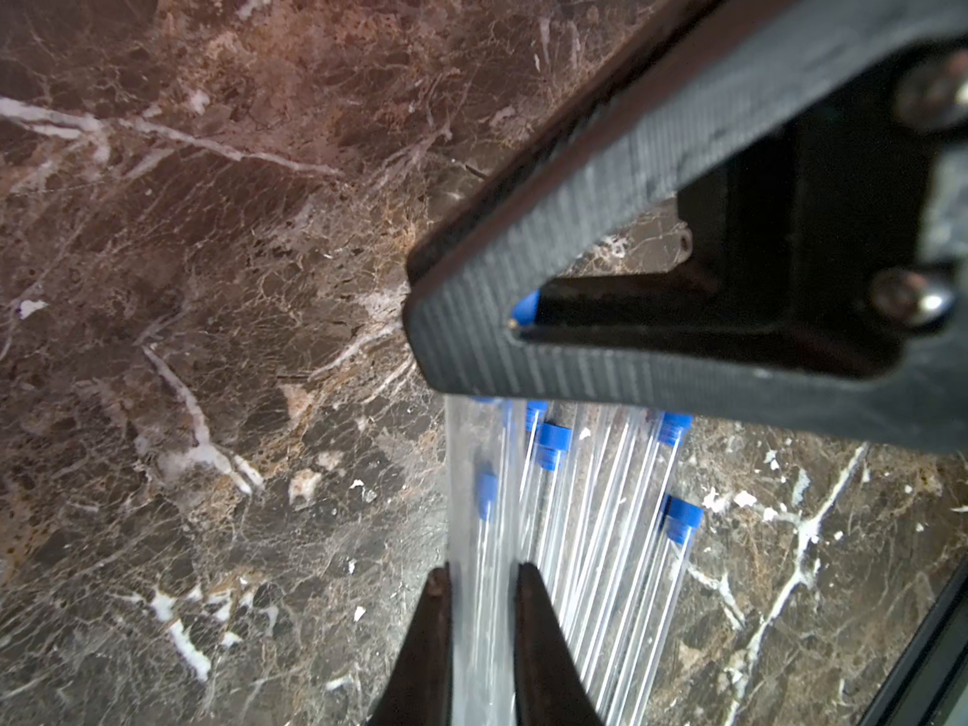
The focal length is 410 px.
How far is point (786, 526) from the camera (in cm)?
24.6
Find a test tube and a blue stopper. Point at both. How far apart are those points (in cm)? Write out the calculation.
Test tube: at (672, 539), depth ≈ 22.4 cm
Blue stopper: at (555, 435), depth ≈ 20.0 cm
Difference across the image ≈ 9.1 cm
Depth difference = 22.4 - 20.0 = 2.4 cm
Distance = √(difference across the image² + depth difference²) = √(9.1² + 2.4²) = 9.4 cm
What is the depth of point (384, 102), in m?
0.195
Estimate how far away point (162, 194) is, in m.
0.170
